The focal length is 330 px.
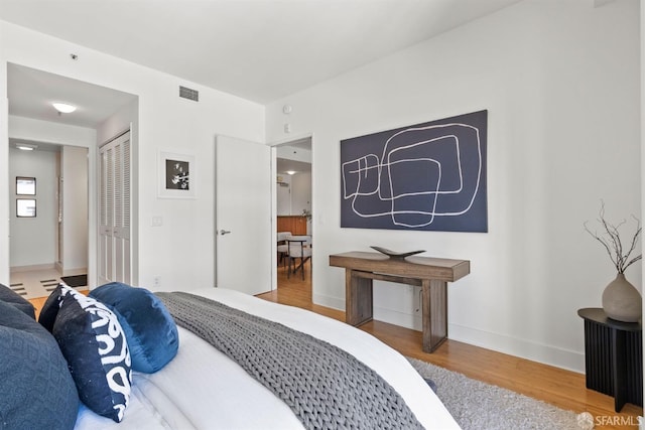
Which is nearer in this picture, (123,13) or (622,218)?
(622,218)

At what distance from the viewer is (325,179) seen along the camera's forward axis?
3.85 metres

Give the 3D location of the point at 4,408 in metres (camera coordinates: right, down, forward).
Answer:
(-0.58, 0.35, 0.60)

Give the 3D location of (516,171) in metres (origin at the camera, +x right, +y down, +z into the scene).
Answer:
(1.48, -0.33, 2.49)

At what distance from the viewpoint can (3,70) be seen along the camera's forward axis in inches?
105

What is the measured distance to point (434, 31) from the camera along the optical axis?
2.85 m

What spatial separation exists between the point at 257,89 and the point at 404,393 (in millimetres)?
3833

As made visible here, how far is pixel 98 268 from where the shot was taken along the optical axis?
4.77 m

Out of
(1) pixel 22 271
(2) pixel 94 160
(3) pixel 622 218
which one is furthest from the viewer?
(1) pixel 22 271

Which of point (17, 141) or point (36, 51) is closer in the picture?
point (36, 51)

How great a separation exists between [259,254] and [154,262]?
1320 mm

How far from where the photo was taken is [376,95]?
3385 mm

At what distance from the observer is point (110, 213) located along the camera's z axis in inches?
167

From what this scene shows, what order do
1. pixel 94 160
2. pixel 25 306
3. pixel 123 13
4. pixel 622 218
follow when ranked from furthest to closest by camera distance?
pixel 94 160, pixel 123 13, pixel 622 218, pixel 25 306

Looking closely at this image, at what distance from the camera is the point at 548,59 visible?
236cm

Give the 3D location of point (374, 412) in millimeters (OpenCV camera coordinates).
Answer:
(149, 566, 936)

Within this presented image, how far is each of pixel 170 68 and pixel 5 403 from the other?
3.66 metres

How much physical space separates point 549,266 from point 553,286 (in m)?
0.15

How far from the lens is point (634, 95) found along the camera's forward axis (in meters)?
2.05

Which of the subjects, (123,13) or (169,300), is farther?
(123,13)

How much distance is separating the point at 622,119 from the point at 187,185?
392cm

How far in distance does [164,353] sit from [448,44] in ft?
10.1

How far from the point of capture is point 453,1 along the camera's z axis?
2.45 meters
